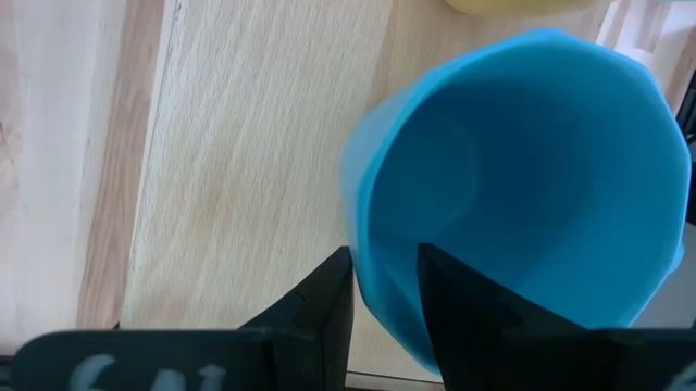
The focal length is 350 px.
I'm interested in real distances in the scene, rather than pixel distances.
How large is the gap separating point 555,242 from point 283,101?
0.129m

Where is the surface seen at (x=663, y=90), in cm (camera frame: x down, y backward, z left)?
(-11.1, -35.5, -31.8)

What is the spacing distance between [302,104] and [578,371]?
5.91 inches

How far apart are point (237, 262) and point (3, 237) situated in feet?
0.844

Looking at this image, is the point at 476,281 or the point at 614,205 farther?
the point at 614,205

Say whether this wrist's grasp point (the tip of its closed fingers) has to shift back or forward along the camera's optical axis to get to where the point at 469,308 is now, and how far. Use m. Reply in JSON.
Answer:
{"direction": "back", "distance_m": 0.041}

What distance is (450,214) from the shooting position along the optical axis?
17.3 centimetres

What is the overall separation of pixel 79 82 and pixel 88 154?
0.189 feet

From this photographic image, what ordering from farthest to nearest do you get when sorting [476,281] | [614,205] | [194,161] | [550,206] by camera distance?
[194,161], [550,206], [614,205], [476,281]

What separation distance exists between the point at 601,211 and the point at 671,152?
27mm

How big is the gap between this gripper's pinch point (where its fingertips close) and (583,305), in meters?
0.067

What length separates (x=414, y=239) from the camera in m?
0.176

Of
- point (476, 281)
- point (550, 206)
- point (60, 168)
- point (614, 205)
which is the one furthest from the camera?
point (60, 168)

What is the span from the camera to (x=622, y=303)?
105 mm

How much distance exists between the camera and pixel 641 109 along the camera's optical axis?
92 mm

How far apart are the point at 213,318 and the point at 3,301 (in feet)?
0.842

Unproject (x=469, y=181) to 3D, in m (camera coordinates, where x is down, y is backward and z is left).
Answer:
(-0.008, -0.169, -0.056)

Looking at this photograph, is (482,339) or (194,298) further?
(194,298)

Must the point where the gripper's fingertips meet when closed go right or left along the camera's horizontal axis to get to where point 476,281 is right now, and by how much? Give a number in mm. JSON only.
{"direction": "right", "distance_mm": 18}

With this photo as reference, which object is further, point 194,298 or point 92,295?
point 92,295

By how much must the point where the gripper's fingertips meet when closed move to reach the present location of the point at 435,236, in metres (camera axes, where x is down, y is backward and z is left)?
(-0.001, -0.067, -0.032)

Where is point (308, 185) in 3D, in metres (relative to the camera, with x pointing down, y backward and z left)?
(-0.007, -0.175, 0.021)

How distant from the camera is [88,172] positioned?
290mm

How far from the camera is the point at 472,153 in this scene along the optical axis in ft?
0.534

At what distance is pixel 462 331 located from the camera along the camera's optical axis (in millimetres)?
72

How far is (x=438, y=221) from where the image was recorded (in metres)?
0.175

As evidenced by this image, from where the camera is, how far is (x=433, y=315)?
90 mm
